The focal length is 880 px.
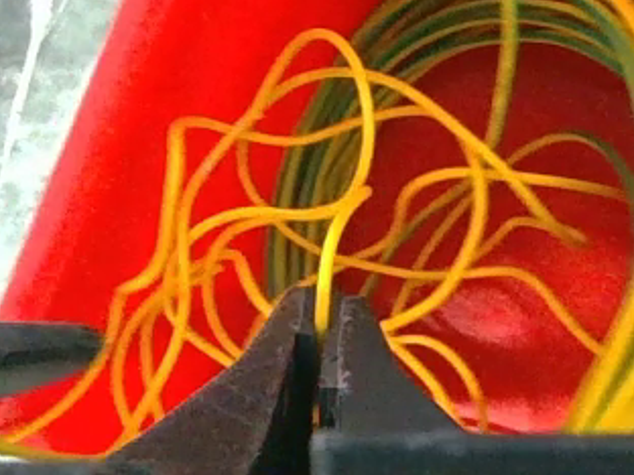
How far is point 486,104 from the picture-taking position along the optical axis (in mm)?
195

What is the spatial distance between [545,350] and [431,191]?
0.044m

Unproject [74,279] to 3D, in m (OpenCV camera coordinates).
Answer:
(-0.045, 0.008, 0.166)

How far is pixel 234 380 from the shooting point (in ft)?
0.340

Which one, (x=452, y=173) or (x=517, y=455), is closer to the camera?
(x=517, y=455)

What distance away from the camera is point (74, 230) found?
160 millimetres

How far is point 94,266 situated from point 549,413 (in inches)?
4.06

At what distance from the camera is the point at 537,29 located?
167mm

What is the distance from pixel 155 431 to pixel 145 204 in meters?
0.088

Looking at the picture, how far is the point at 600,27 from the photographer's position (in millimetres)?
144

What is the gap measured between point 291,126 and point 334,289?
1.53 inches

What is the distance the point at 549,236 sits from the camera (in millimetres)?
191

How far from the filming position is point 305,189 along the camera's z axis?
0.196 m

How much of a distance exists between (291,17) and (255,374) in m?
0.093

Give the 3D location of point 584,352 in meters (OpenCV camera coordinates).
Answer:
(0.059, 0.025, 0.191)

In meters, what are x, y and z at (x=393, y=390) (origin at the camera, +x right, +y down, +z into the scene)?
(0.009, 0.017, 0.098)

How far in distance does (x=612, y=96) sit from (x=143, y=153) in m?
0.097

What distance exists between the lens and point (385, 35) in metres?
0.187

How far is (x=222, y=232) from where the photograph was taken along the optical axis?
0.192 meters
